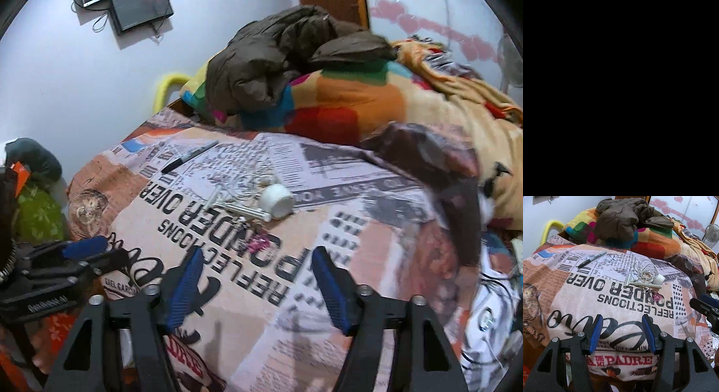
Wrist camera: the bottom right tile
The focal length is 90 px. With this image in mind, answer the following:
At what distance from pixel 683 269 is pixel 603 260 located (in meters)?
0.397

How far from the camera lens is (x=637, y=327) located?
7.90 inches

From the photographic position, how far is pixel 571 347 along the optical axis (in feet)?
0.188

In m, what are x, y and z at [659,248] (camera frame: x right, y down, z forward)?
(0.192, -0.229, 0.392)

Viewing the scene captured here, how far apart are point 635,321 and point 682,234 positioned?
2.222 ft

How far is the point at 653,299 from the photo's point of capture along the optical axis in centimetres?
24.6

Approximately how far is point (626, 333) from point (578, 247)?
1.284ft

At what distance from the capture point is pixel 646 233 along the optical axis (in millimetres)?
374

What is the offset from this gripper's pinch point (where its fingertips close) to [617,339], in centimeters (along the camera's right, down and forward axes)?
(-1.1, 6.5, 5.2)

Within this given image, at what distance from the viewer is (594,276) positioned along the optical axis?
26.3 centimetres

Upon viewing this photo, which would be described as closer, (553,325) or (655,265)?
(553,325)

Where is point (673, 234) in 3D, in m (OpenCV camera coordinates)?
(0.326, -0.369, 0.418)

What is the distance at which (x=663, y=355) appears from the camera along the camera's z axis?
0.048 metres

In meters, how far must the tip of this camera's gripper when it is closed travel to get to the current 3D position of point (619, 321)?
0.079

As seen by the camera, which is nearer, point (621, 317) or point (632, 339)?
point (632, 339)

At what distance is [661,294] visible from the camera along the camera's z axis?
0.260 meters

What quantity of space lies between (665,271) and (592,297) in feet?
0.917

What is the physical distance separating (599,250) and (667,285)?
29.7 cm

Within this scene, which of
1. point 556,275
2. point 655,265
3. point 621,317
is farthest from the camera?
point 655,265

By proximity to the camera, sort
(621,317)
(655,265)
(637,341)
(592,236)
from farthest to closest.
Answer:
(592,236)
(655,265)
(621,317)
(637,341)

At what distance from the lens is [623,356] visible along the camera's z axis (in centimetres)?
19.8

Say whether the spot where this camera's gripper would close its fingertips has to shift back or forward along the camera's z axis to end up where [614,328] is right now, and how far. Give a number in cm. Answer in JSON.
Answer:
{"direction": "forward", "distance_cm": 6.4}

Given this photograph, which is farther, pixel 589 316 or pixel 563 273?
pixel 563 273

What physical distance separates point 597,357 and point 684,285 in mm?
385

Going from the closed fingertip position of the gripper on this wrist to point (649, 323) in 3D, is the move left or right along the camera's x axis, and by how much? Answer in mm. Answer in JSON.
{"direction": "right", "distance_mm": 28}

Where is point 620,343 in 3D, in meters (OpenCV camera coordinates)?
(-0.003, 0.109, 0.181)

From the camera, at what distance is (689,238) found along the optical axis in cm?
45.0
